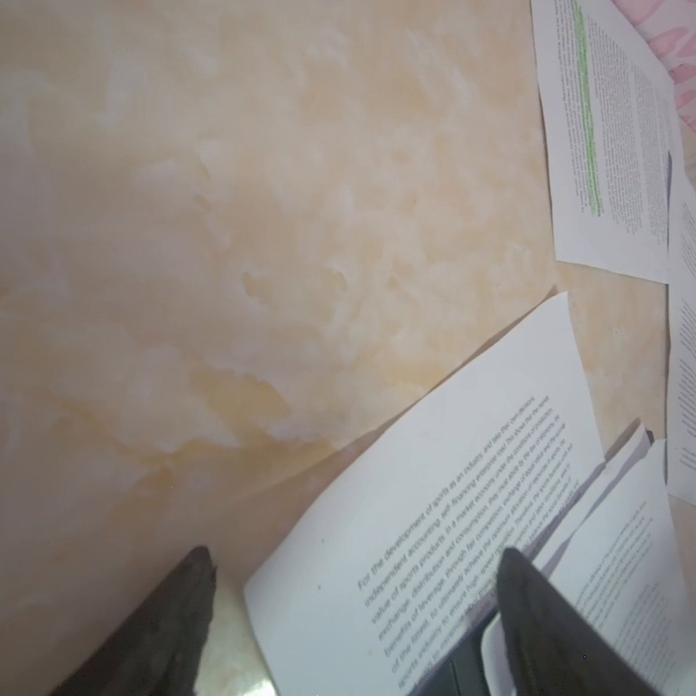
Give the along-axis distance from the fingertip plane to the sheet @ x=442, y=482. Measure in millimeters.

51 mm

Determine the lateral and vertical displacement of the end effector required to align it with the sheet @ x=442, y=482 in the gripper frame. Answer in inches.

right: 1.4 in; down: 0.9 in

